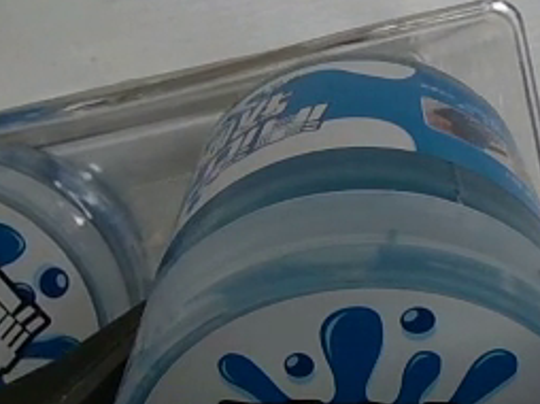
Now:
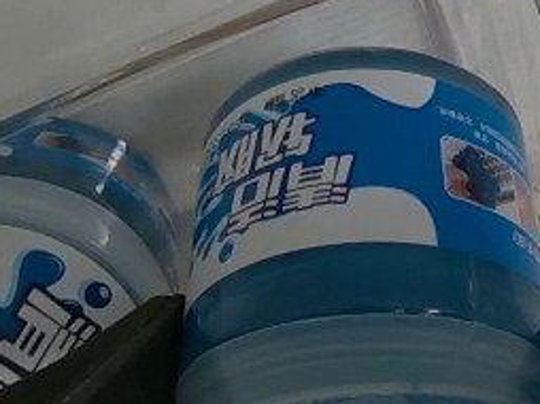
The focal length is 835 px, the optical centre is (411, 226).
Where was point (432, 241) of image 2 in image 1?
moved
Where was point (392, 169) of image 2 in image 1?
moved
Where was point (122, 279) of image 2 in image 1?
moved
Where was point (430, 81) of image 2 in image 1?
moved
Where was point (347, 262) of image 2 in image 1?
moved
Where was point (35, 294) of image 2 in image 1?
moved
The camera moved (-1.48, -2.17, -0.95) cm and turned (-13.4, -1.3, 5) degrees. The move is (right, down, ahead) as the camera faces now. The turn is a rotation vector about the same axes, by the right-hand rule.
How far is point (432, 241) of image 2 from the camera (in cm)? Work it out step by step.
Same point in image 1: it moved, so can't triangulate
Depth by eye: about 12.1 cm
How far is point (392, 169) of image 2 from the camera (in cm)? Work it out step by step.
Same point in image 1: it moved, so can't triangulate
Depth by eye: about 12.8 cm
